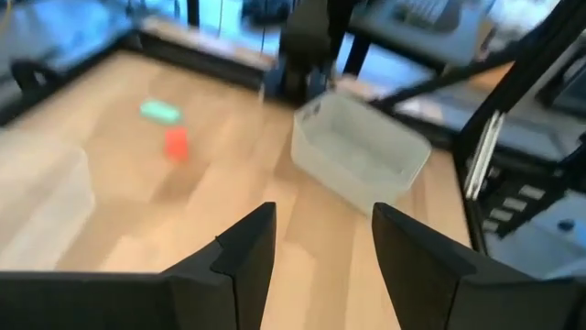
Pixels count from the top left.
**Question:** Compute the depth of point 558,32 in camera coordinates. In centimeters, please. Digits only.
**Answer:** 42.0

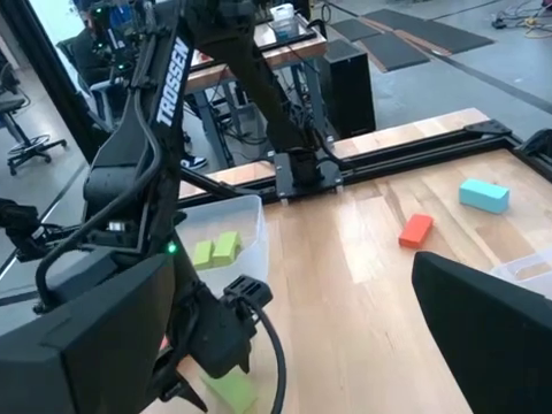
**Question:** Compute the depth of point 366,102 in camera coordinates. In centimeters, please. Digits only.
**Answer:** 250.4

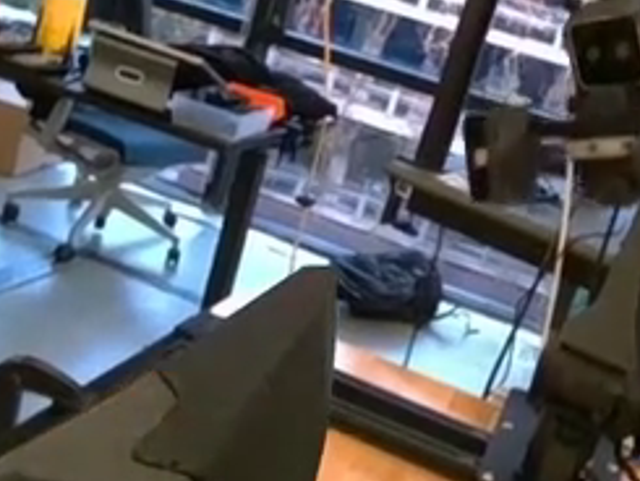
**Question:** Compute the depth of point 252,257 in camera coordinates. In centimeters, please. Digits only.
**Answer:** 327.7

